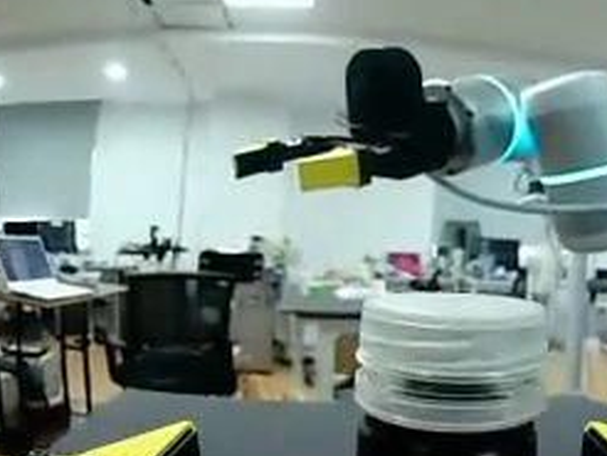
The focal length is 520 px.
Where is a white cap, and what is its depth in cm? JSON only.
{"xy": [447, 361], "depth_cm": 9.1}
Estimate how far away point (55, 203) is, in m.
3.38
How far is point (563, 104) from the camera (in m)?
0.44
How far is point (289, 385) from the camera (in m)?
2.96
